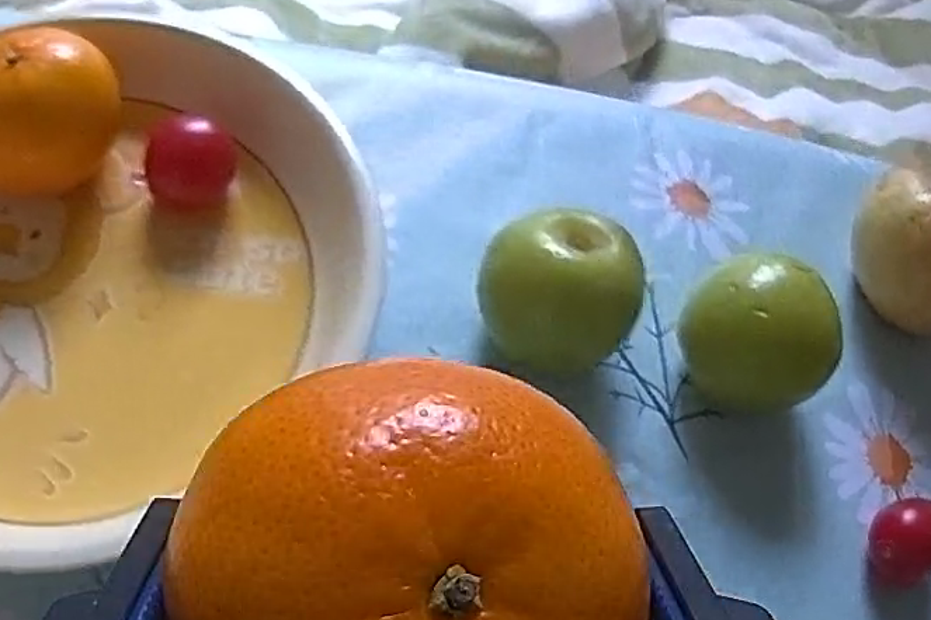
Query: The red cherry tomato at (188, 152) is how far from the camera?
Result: ~26.7 cm.
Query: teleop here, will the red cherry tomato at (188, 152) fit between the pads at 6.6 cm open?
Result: Yes.
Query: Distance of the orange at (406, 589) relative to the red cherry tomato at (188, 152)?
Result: ~21.3 cm.
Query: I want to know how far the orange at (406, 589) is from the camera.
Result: ~8.0 cm.
